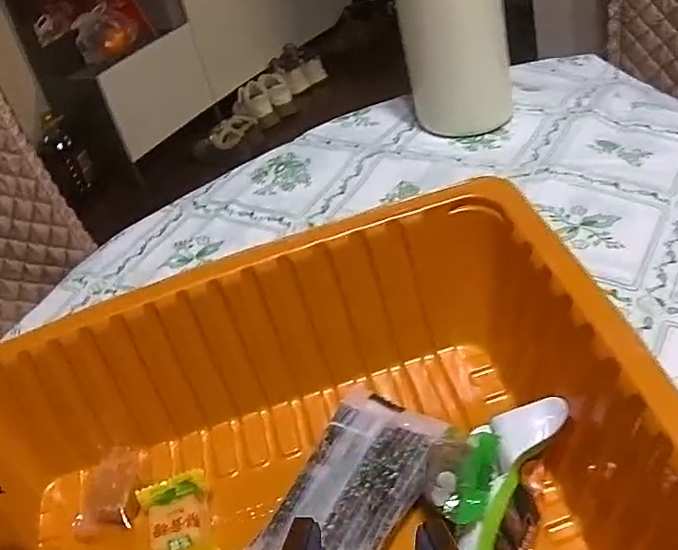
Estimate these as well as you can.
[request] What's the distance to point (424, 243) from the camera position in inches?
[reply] Looks like 11.1 inches.
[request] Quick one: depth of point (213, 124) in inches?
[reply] 92.3 inches or so.
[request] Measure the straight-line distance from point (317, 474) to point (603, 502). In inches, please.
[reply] About 3.9 inches, straight-line.
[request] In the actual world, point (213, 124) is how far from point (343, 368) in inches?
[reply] Roughly 85.4 inches.
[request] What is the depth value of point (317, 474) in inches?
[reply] The depth is 9.3 inches.
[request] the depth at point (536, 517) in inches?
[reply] That's 8.2 inches.
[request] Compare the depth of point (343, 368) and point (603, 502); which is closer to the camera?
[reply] Point (603, 502) is closer.
